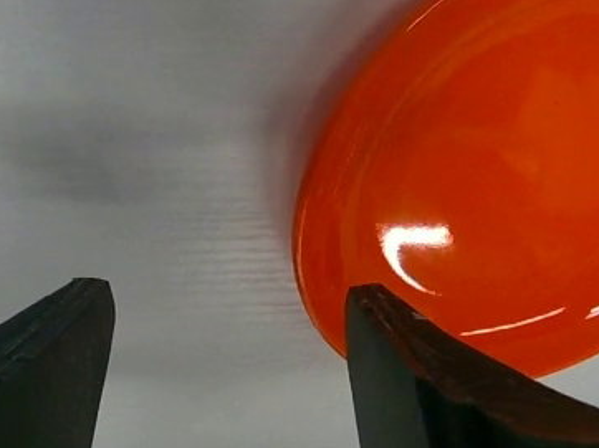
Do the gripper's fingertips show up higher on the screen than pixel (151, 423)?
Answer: yes
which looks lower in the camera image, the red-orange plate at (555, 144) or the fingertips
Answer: the fingertips
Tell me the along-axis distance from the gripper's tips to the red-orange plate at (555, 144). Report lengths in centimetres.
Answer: 4.7cm
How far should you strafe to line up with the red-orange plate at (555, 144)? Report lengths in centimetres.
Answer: 8.9cm to the right
